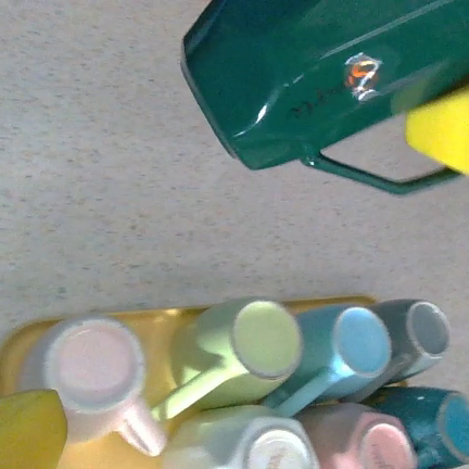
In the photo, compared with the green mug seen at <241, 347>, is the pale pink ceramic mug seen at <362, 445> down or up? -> Down.
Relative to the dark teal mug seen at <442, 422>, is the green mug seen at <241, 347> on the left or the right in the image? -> Left.
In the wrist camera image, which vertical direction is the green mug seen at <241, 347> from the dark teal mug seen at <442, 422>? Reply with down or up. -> Up.
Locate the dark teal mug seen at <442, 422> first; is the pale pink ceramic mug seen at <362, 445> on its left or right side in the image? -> Left.
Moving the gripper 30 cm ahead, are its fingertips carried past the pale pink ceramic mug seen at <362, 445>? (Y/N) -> Y.
